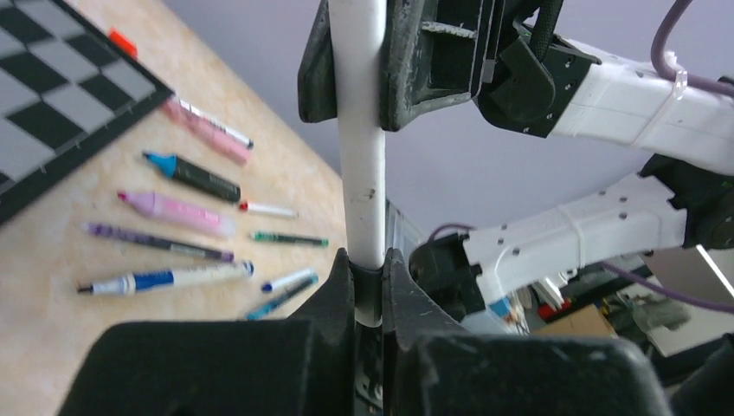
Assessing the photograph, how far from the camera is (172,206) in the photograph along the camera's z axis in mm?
319

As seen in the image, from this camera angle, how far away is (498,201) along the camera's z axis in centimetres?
71.5

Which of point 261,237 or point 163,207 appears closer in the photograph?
point 163,207

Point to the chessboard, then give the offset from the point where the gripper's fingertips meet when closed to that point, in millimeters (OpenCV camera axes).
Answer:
(53,112), offset (-236, -90, 124)

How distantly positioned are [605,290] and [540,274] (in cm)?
449.2

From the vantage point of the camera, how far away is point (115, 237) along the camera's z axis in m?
0.275

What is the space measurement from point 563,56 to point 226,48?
1.718 ft

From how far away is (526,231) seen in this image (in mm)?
382

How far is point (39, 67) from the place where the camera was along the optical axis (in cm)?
28.5

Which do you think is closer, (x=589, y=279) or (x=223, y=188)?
(x=223, y=188)

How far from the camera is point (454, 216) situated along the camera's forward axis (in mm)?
741

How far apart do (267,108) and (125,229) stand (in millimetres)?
329

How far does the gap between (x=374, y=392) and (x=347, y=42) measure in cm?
37.6

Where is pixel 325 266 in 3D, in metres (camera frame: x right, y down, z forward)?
(-0.060, 0.072, 0.464)

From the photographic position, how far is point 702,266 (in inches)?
30.55

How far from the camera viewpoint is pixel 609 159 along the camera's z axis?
2.123 ft

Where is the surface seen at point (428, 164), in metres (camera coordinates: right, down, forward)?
(0.103, -0.081, 0.693)

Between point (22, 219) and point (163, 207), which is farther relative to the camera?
point (163, 207)
